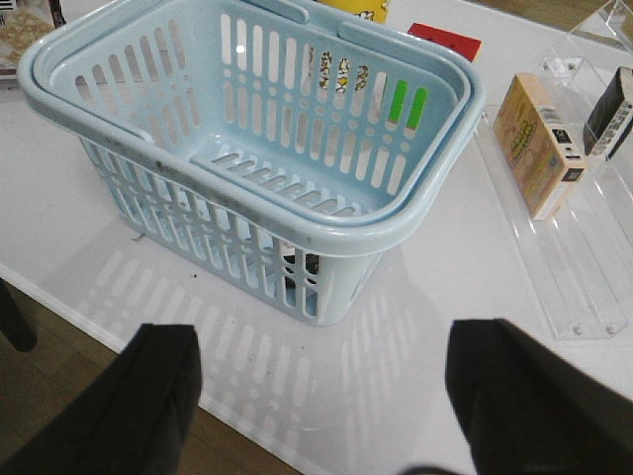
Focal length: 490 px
Operator: Which is the far one, the spot at pixel 482,274 or the spot at pixel 468,459?
Robot: the spot at pixel 482,274
Operator: Give me the range from the camera to the spot at pixel 38,73.
Robot: about 13.7 inches
Operator: Estimate depth: the spot at pixel 605,312.
Robot: about 18.5 inches
Operator: Is the separation between the spot at pixel 258,133 and the camera under 48 inches?
Robot: yes
Operator: Tell me how much more distant the spot at pixel 158,133 is than the spot at pixel 327,312.
Robot: about 3.8 inches
Operator: Report the point-to-point distance between the spot at pixel 38,73 and the spot at pixel 158,133.
Robot: about 6.3 inches
Operator: Give an estimate of the distance between the spot at pixel 327,312 and the spot at pixel 258,133.
Robot: about 9.6 inches
